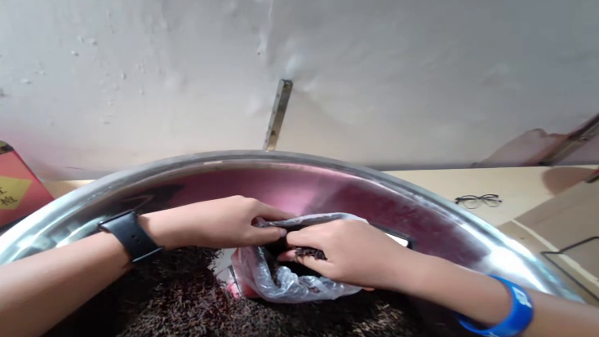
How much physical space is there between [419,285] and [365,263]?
0.153 feet

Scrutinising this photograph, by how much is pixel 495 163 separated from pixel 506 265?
91.4 centimetres

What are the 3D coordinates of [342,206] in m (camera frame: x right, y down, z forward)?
(0.079, 0.096, 0.497)

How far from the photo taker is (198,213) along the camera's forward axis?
216 millimetres

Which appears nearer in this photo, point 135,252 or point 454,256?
point 135,252

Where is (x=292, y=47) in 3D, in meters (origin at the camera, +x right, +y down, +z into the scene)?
(-0.019, -0.296, 0.535)

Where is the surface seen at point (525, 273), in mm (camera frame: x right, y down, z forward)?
(253, 159, 315)

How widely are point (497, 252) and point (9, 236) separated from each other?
542 millimetres

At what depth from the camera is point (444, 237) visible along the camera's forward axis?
1.307 feet

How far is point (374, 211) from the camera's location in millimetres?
464

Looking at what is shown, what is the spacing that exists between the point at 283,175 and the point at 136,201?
0.819 ft

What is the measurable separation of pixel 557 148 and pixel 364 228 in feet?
4.070

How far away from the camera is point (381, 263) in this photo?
22.0 cm

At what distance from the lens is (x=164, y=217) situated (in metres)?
0.198

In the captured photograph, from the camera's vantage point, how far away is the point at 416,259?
232 mm

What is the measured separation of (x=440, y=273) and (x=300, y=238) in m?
0.123

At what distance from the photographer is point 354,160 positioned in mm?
833

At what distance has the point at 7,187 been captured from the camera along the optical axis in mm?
341

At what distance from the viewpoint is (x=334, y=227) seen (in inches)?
9.62
